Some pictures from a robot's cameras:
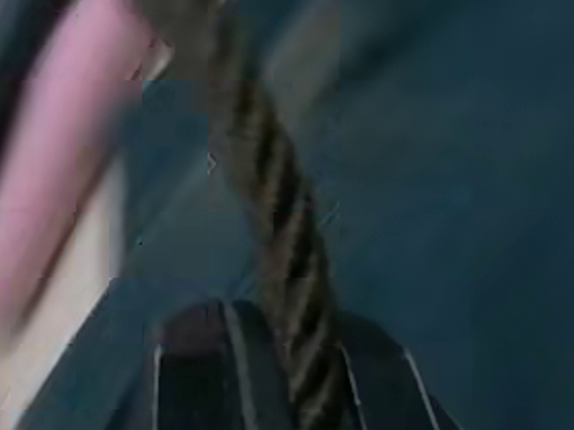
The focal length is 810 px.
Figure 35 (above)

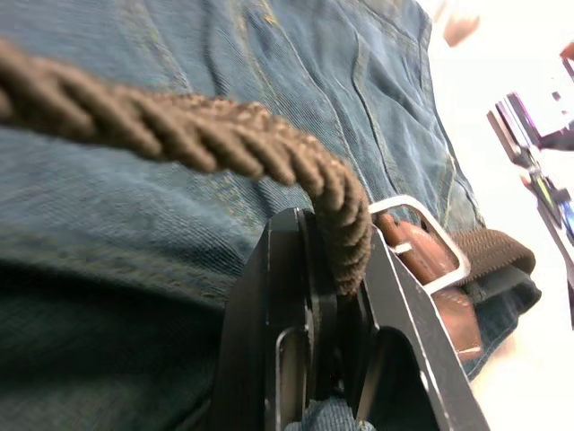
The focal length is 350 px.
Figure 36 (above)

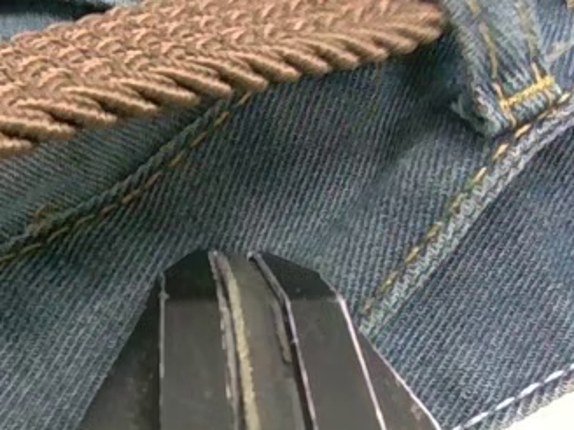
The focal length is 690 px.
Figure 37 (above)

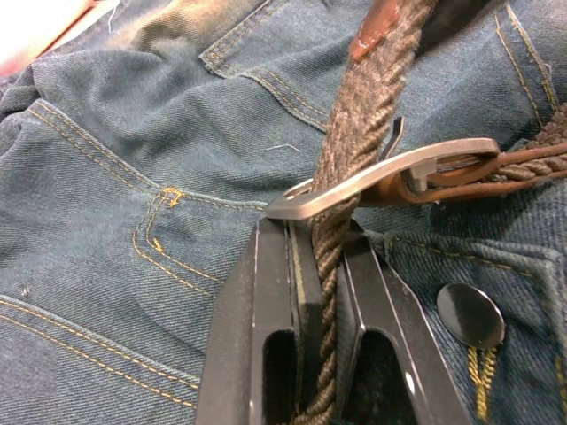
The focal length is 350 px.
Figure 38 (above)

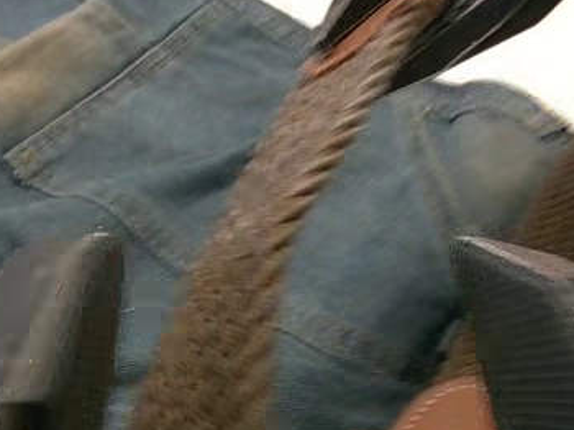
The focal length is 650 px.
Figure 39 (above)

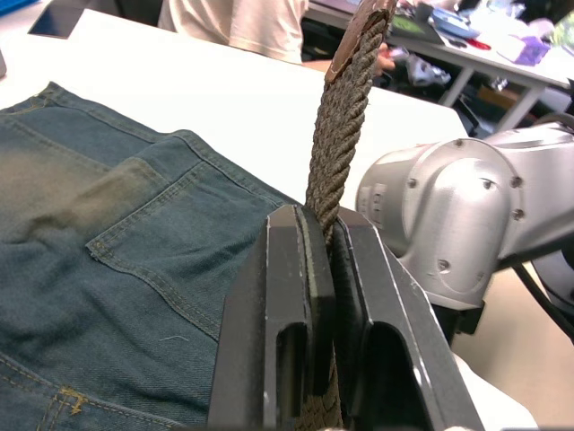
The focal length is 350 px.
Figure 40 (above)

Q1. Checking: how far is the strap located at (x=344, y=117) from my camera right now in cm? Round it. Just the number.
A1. 8

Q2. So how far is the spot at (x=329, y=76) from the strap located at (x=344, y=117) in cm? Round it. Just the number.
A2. 2

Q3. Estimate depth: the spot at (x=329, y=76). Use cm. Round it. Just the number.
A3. 10

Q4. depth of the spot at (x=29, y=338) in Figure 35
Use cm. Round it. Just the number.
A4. 42

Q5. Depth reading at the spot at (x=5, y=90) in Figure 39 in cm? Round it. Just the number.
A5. 29

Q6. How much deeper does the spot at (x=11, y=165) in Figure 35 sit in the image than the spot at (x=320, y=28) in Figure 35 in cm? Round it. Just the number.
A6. 12

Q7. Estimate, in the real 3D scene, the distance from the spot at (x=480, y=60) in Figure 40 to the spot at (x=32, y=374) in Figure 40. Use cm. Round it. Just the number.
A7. 136

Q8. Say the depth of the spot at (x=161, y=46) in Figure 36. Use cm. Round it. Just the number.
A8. 13

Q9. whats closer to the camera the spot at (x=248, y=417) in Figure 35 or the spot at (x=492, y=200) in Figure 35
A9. spot at (x=248, y=417) in Figure 35

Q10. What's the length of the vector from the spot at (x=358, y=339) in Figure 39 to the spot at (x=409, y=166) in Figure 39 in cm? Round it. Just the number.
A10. 9

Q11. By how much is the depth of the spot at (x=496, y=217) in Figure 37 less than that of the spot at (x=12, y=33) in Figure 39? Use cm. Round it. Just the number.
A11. 27

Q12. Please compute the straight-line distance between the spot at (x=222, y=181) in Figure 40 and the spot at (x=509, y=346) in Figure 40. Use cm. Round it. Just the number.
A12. 31

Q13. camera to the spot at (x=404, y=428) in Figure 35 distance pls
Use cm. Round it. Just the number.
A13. 6

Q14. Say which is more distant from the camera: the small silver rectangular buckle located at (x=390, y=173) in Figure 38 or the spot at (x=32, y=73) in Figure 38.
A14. spot at (x=32, y=73) in Figure 38

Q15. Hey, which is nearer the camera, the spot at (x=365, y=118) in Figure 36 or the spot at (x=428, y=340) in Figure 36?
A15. spot at (x=428, y=340) in Figure 36

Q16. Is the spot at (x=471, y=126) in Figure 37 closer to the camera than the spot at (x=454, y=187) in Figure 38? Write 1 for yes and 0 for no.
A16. 0

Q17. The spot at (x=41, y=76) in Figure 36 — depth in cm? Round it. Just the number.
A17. 4

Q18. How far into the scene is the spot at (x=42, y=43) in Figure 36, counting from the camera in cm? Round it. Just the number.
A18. 10

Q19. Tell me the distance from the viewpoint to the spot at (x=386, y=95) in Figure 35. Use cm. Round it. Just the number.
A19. 27

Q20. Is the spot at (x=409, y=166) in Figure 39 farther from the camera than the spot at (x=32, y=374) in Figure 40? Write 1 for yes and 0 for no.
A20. 1

